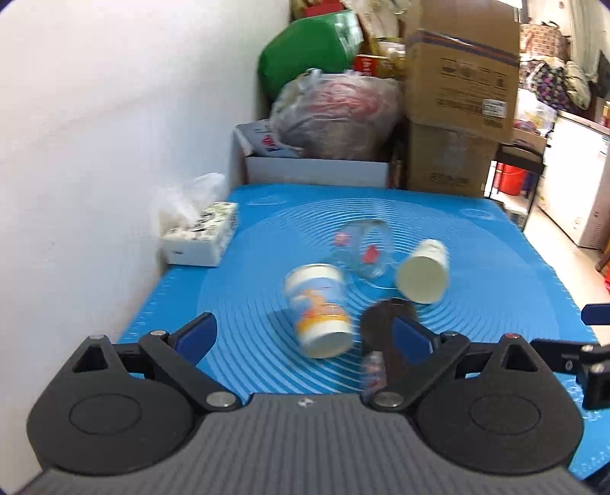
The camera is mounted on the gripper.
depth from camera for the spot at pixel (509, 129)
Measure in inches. 20.1 in
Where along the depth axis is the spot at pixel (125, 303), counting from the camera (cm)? 33.4 cm
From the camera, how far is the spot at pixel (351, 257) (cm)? 36.9 cm
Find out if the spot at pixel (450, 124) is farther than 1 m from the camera no
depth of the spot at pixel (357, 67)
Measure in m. 0.921 m
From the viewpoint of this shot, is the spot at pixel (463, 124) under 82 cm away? yes
